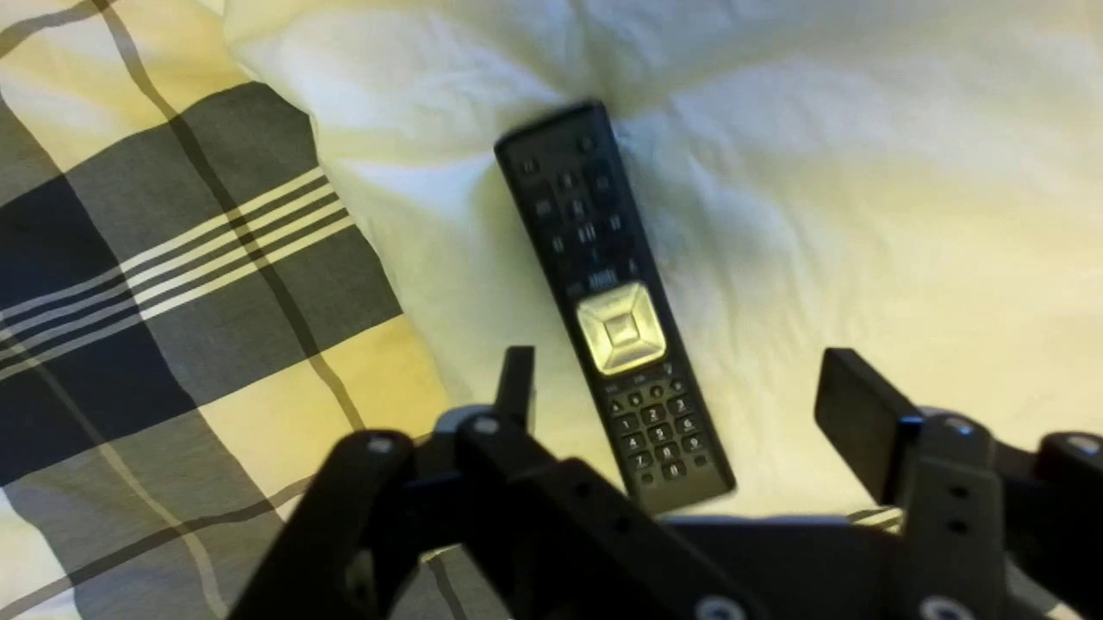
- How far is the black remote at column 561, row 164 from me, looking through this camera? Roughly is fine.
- About 27 centimetres
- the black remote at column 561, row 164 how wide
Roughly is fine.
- About 5 centimetres
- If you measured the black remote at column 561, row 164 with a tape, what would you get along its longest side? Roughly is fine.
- About 19 centimetres
